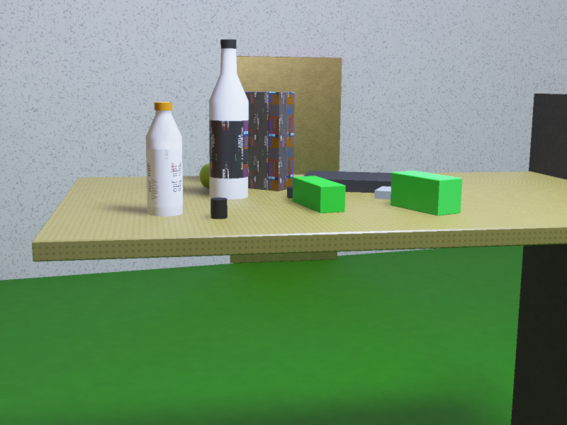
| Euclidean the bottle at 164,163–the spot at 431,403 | 173 centimetres |
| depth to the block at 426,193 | 125 centimetres |
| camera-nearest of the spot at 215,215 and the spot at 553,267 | The spot at 215,215 |
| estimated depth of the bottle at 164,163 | 119 centimetres |
